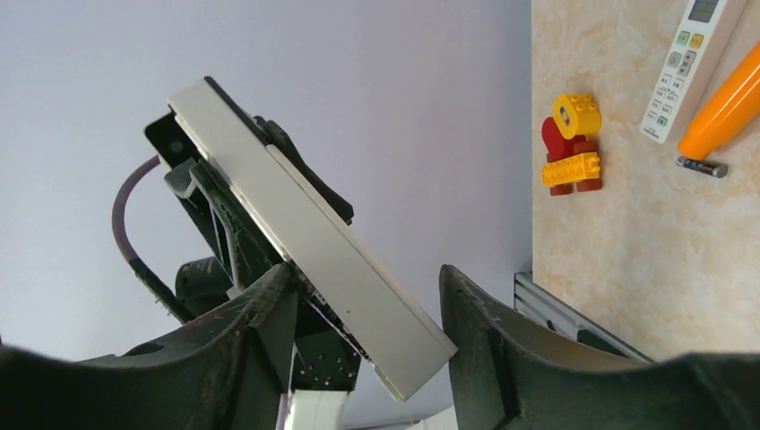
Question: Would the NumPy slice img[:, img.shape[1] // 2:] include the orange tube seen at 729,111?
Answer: yes

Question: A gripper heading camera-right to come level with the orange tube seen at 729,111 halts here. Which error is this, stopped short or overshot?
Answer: stopped short

